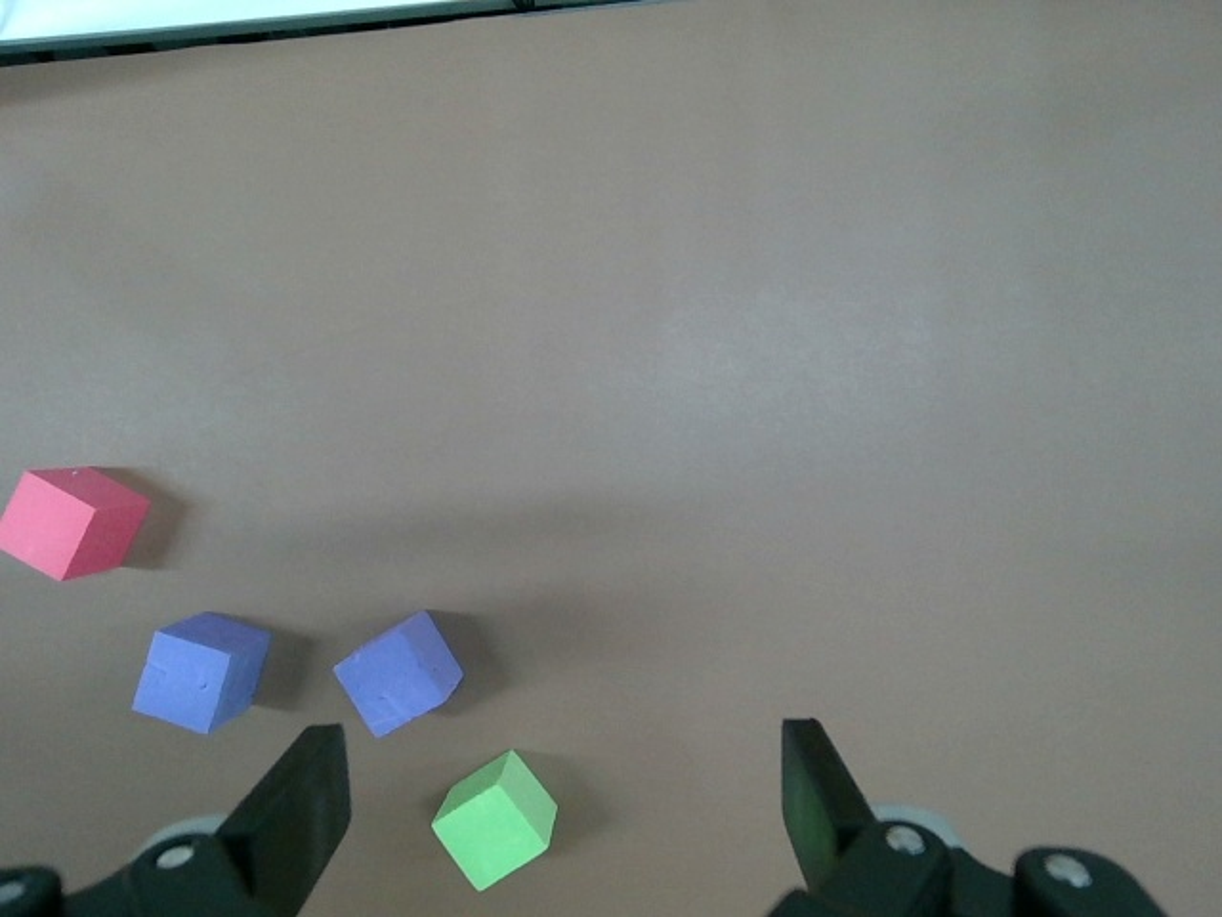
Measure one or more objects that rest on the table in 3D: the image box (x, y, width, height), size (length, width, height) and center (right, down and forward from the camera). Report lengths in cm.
1. green cube: [433, 751, 125, 139]; [6.9, 6.8, 6.1]; [-8.2, 25.8, 54.4] cm
2. blue cube: [134, 613, 137, 121]; [7.0, 6.7, 6.2]; [-29.9, 15.6, 55.4] cm

